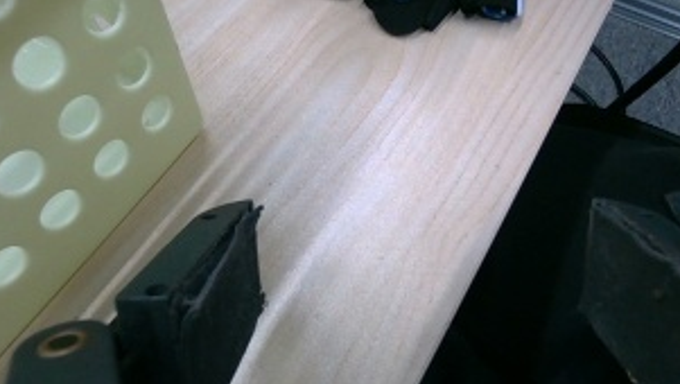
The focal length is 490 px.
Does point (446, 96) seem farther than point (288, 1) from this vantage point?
No

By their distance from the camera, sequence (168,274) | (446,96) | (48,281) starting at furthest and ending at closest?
1. (446,96)
2. (48,281)
3. (168,274)

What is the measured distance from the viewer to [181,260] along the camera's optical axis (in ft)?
0.25

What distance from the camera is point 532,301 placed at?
9.99 inches

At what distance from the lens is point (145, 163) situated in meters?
0.13

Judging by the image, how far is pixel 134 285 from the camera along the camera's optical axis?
0.227ft

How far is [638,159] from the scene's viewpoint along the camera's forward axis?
0.851ft

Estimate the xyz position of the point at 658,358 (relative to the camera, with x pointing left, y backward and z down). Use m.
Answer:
(-0.048, -0.070, 0.025)

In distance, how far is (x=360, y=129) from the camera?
14.5cm

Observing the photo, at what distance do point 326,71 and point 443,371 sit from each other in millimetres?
163

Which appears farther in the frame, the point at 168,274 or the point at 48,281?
the point at 48,281

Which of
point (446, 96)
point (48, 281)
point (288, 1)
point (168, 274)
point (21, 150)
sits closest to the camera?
point (168, 274)

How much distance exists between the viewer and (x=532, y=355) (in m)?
0.25

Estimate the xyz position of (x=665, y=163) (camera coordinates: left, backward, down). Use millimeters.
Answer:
(-179, -254, -16)

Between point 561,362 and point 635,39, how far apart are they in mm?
1050

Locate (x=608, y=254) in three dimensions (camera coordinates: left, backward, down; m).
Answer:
(-0.048, -0.084, 0.011)

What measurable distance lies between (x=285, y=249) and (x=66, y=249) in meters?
0.05

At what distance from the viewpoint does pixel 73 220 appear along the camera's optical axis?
0.373 ft

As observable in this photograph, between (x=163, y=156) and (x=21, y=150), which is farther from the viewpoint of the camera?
(x=163, y=156)

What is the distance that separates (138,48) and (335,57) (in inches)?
2.68

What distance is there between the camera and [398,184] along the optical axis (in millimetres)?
136

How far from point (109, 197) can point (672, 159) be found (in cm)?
27.4

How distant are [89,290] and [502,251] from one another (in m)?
0.21
